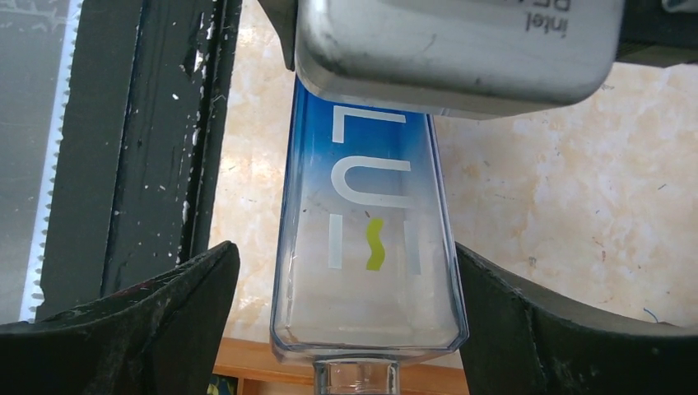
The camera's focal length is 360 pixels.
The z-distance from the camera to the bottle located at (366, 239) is 11.5 cm.
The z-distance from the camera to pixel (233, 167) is 29.8 cm.
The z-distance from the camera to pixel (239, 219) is 29.6 cm.
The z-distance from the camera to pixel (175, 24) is 30.5 cm.
